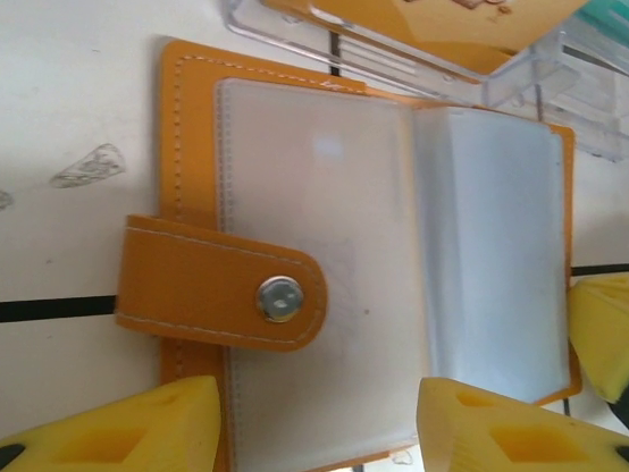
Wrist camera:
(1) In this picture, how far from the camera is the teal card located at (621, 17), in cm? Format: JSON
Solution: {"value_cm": 15.8}
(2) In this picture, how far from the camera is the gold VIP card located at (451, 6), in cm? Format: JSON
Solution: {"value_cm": 12.4}
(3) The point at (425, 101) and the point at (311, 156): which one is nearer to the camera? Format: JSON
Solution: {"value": "point at (311, 156)"}
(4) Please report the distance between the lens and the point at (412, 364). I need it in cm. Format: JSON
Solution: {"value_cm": 12.3}
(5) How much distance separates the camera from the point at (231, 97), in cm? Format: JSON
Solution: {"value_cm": 10.8}
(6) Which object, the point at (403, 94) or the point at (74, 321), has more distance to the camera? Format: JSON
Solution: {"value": "point at (403, 94)"}
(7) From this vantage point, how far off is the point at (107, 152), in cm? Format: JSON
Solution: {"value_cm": 9.7}
